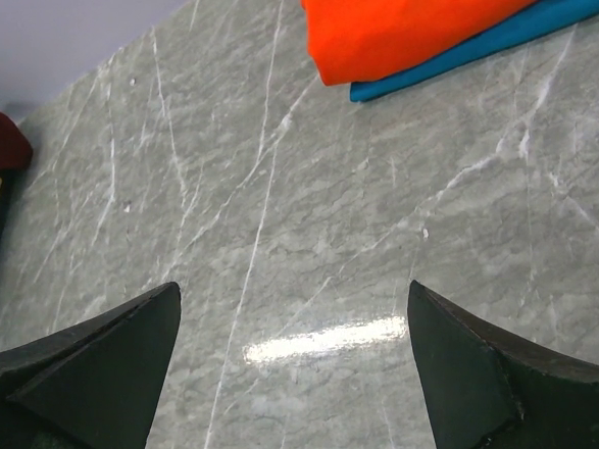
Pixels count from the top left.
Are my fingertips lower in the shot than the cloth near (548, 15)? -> Yes.
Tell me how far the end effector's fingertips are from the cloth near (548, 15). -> 280 mm, roughly.
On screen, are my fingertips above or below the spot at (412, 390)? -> In the camera image, the fingertips are above the spot at (412, 390).
